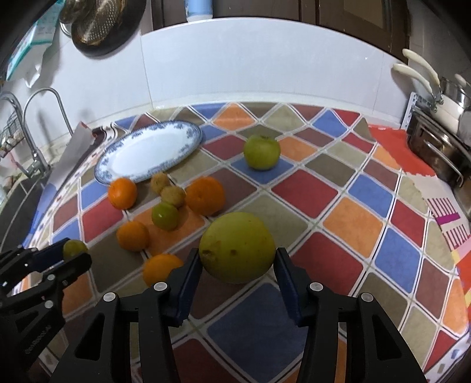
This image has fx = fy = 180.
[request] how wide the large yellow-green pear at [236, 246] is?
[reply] 44 millimetres
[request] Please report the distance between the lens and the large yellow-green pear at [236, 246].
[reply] Around 93 millimetres.
